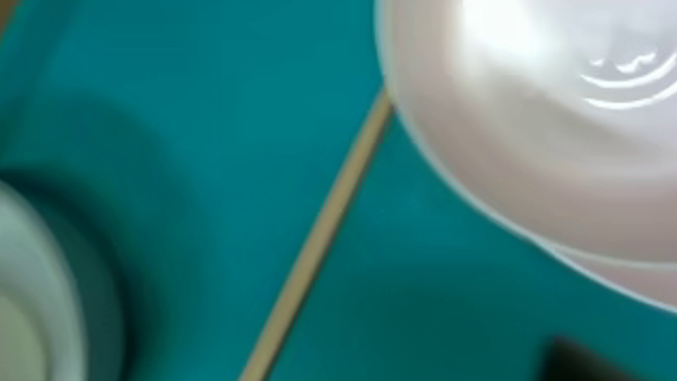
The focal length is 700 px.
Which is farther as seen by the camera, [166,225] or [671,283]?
[166,225]

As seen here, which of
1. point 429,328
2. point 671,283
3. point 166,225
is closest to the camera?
point 671,283

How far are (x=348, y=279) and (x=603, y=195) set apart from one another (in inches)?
3.15

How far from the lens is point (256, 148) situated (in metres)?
0.238

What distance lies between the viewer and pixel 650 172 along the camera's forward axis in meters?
0.205

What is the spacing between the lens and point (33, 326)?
25.1 cm

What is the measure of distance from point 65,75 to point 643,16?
0.198 m

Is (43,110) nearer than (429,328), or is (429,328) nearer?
(429,328)

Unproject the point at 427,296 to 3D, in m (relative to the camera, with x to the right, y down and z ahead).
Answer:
(0.027, 0.032, 0.227)

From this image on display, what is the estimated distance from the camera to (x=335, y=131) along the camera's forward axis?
0.232 meters

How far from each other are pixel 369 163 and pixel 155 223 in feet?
0.267

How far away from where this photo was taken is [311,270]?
23.3 cm

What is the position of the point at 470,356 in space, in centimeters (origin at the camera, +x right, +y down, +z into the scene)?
(3.9, 5.0, 22.5)

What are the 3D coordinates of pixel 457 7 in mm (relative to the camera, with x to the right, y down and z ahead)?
(35, -54, 208)

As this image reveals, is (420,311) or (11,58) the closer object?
(420,311)

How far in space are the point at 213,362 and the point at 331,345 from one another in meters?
0.043

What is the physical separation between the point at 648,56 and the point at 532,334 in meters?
0.087

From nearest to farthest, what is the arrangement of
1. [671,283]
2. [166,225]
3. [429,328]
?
[671,283]
[429,328]
[166,225]

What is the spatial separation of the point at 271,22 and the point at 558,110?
0.314ft

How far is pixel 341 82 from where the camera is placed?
0.230 meters

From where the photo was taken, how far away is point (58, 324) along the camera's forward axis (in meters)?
0.256

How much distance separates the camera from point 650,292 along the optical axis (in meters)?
0.193

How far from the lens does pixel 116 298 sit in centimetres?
25.0
